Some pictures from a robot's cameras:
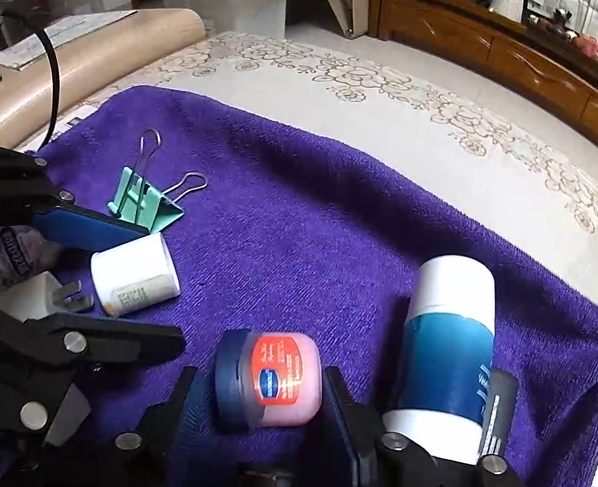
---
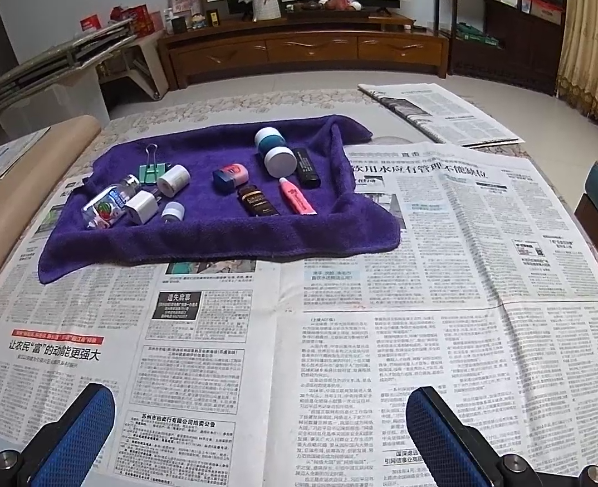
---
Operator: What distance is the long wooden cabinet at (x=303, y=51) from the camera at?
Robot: approx. 75.6 in
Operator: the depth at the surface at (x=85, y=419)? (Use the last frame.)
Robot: approx. 2.9 in
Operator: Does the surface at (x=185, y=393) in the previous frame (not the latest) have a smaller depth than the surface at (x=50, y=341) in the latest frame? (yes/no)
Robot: yes
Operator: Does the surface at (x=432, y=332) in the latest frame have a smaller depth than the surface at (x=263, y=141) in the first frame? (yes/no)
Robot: no
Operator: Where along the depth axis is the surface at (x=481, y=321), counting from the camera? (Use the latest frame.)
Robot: approx. 10.2 in
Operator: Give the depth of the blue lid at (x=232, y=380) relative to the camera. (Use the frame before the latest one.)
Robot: approx. 4.0 in
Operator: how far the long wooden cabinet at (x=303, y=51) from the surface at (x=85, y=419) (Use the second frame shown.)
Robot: approx. 88.2 in
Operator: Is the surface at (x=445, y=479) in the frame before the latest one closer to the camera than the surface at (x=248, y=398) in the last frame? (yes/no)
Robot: yes
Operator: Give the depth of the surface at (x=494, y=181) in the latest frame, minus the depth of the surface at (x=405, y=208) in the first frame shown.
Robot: 9.9 in
